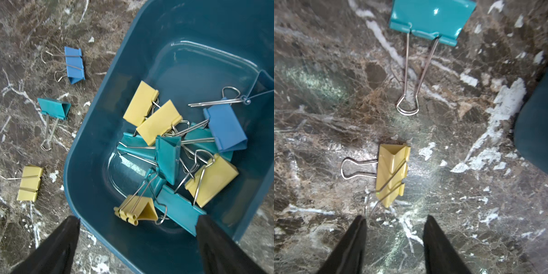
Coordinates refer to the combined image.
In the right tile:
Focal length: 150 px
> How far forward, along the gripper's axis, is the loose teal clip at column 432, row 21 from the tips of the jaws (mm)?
About 60 mm.
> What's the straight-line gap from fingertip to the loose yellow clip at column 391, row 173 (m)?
Roughly 0.038 m.
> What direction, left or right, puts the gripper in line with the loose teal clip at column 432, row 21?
That's right.
